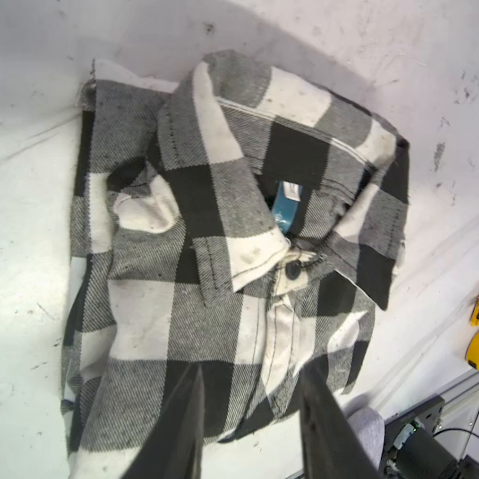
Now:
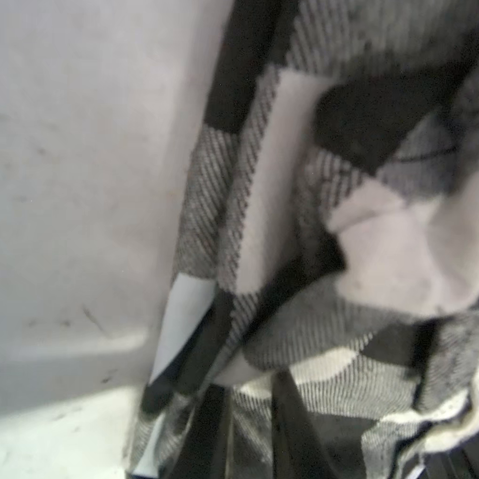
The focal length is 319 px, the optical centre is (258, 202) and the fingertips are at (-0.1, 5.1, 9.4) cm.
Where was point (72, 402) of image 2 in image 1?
[41, 359]
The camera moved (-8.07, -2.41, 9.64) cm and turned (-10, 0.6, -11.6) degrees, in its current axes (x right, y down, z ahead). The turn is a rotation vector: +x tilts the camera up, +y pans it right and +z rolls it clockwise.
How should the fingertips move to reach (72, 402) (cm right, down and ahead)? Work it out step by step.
Same point in image 1: (41, 359)
Lens distortion: small
With the camera's turn undone = (41, 359) rotated by (10, -0.6, 11.6) degrees = (28, 252)
Shift in y = 252 - 402 = -150 px
Pixels from centre = 252 - 202 = 50 px
Depth = (focal length * move down - pixels from centre * move ahead) / shift = (319 * (-2.41) - 50 * 9.64) / (-150) = (-768.79 - 482) / (-150) = -1250.79 / (-150) = 8.3 cm
Right of the camera ~ -4.9 cm
Down from the camera ~ 4.9 cm
From the fingertips = (right, down, depth) - fingertips = (-4.9, 4.9, 8.3) - (-0.1, 5.1, 9.4) = (-4.8, -0.2, -1.1) cm
If I closed now, would that point be between the fingertips? maybe
